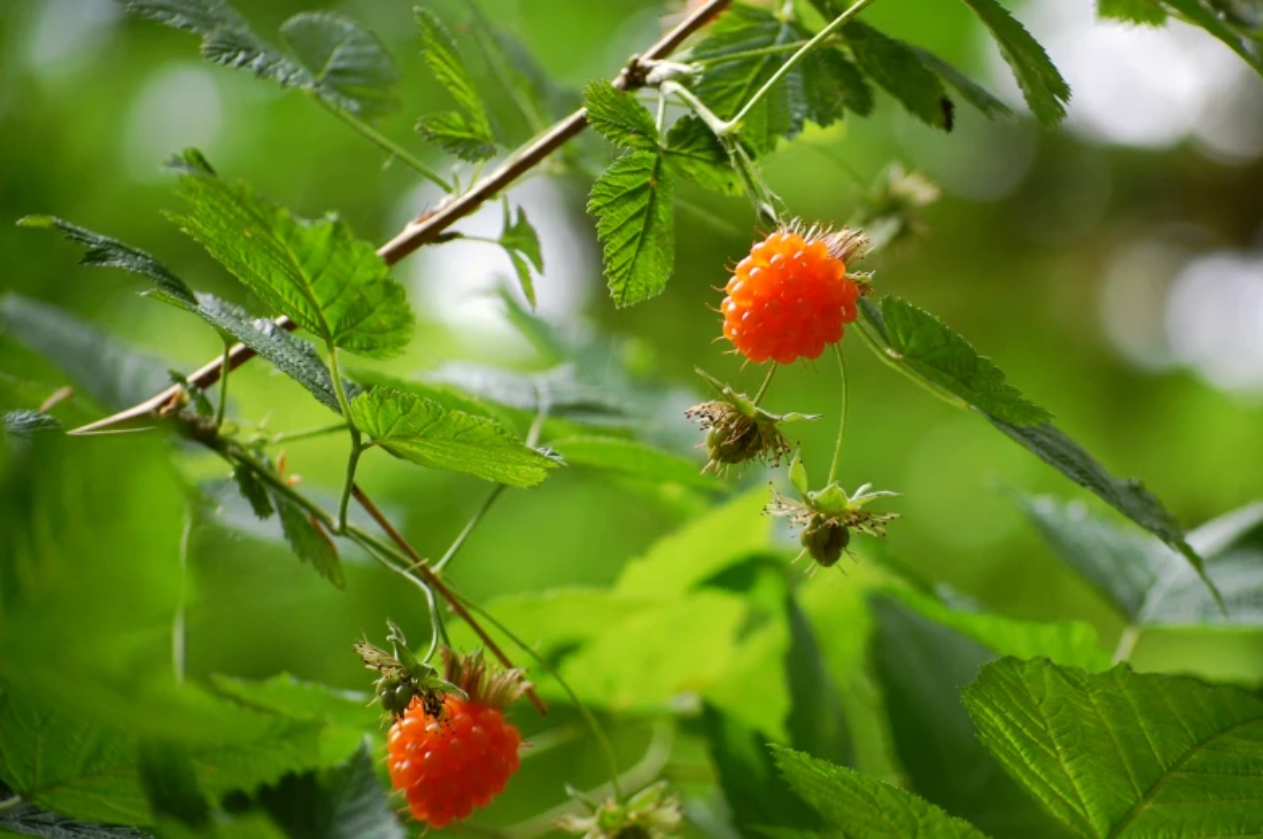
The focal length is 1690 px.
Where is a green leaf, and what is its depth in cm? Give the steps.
Pixel: (205, 306)
Edge pixels: (28, 216), (337, 400)
Size in the image = sqrt((337 - 28)**2 + (400 - 216)**2) = 360 px
Actual size ~ 4.6 cm
Distance from the camera = focal length * actual size / size in the image = 1690 * 4.6 / 360 = 21.6 cm
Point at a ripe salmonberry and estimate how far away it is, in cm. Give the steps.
Pixel: (456, 743)
Edge pixels: (418, 820), (492, 672)
Size in the image = sqrt((492 - 418)**2 + (820 - 672)**2) = 165 px
Actual size ~ 2.2 cm
Distance from the camera = focal length * actual size / size in the image = 1690 * 2.2 / 165 = 22.5 cm
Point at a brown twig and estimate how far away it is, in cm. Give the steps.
Pixel: (438, 586)
Edge pixels: (351, 487), (546, 712)
Size in the image = sqrt((546 - 351)**2 + (712 - 487)**2) = 298 px
Actual size ~ 4.1 cm
Distance from the camera = focal length * actual size / size in the image = 1690 * 4.1 / 298 = 23.3 cm
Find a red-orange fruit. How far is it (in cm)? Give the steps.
Pixel: (788, 300)
Edge pixels: (733, 345), (838, 258)
Size in the image = sqrt((838 - 733)**2 + (345 - 258)**2) = 136 px
Actual size ~ 1.7 cm
Distance from the camera = focal length * actual size / size in the image = 1690 * 1.7 / 136 = 21.1 cm
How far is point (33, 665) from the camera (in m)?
0.168
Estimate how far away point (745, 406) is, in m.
0.228
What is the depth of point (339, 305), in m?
0.203
